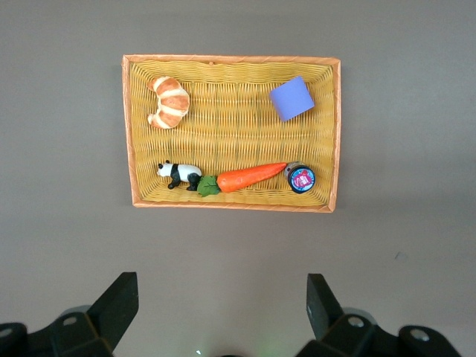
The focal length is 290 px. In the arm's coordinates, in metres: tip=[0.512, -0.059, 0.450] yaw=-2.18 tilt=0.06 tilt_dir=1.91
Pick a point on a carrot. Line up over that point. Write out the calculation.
Carrot: at (230, 181)
Spot straight below the gripper: (242, 184)
Gap right in the image ≈ -0.023 m
Gap up in the image ≈ 0.006 m
Image right, in the arm's axes = (cos(yaw), sin(yaw)) = (cos(-2.18), sin(-2.18)) = (-0.572, -0.820)
Image up, in the arm's axes = (-sin(yaw), cos(yaw)) = (0.820, -0.572)
Move = gap right * image right + gap up * image up = -0.023 * (-0.572, -0.820) + 0.006 * (0.820, -0.572) = (0.018, 0.015) m
Target = tip + move = (0.512, -0.059) + (0.018, 0.015) = (0.530, -0.044) m
Distance to move = sqrt(0.018^2 + 0.015^2) = 0.023 m
Lined up before the move (within 0.02 m)? 0.023 >= 0.02, so no
